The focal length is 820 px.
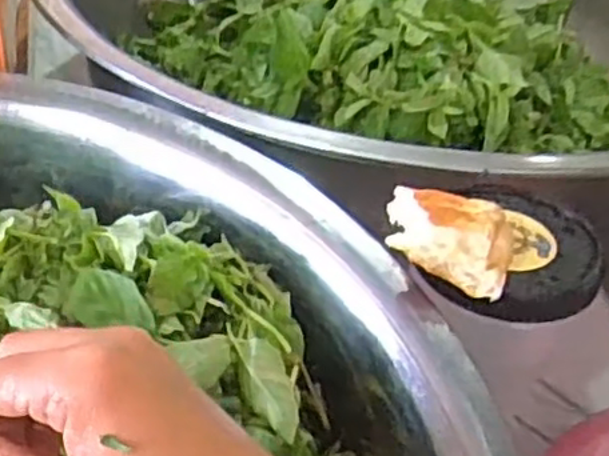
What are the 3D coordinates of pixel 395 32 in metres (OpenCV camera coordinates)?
(0.063, -0.146, 0.656)

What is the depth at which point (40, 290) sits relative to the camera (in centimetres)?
40.5

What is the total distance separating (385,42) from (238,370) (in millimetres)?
331

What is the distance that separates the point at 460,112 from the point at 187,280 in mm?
291

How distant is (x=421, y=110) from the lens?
0.63 m

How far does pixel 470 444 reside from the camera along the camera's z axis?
0.37 m

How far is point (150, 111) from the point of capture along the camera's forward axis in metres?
0.48

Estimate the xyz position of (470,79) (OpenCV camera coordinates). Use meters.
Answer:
(0.117, -0.108, 0.654)

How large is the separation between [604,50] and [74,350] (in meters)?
0.76

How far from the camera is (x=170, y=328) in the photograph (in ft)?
1.29

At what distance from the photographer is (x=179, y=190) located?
18.74 inches

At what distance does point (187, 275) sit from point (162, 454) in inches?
6.70

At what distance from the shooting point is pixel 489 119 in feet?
2.11

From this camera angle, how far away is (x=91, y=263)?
16.24 inches

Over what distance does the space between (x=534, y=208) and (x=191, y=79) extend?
0.34 m

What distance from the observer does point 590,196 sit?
66.4 cm

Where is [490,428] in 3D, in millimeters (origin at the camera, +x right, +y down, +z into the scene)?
(78, 88, 371)
